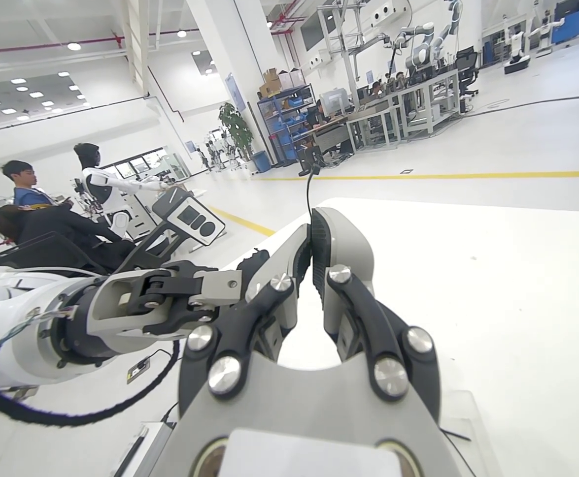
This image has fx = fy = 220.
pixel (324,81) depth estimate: 210.9 in
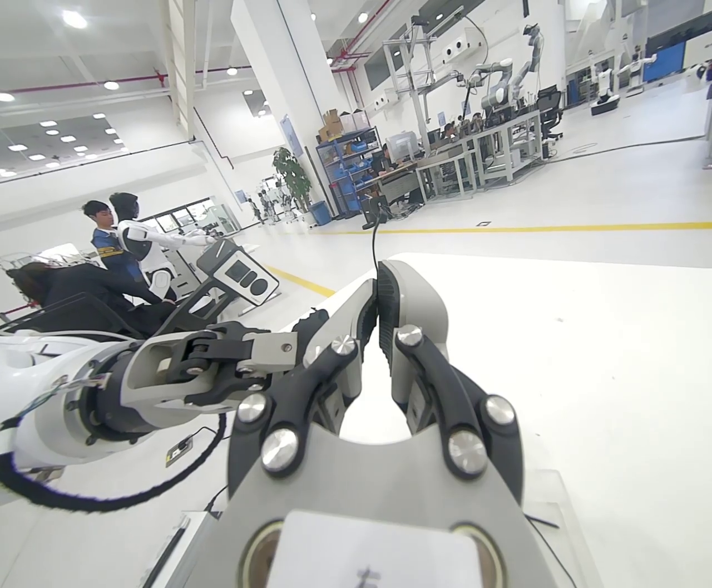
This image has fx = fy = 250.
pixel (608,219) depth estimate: 76.3 in
